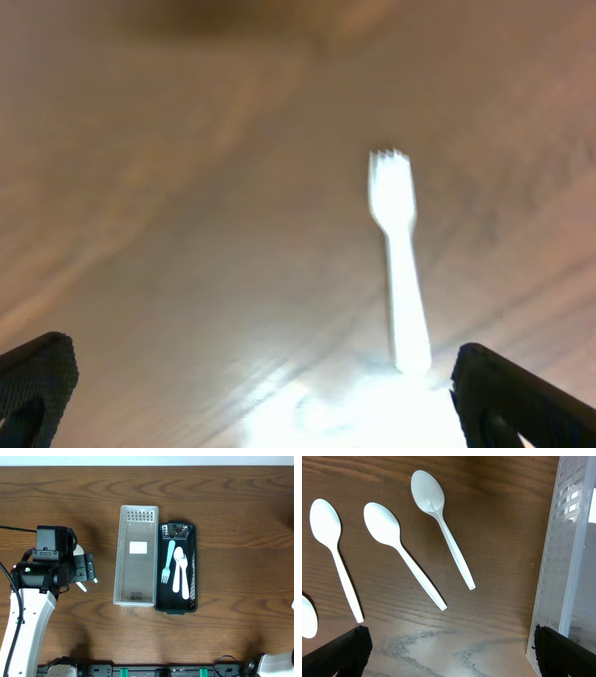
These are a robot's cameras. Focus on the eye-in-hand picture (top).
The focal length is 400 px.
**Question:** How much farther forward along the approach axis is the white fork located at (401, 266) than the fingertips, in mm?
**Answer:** 182

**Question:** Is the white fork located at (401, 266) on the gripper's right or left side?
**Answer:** right

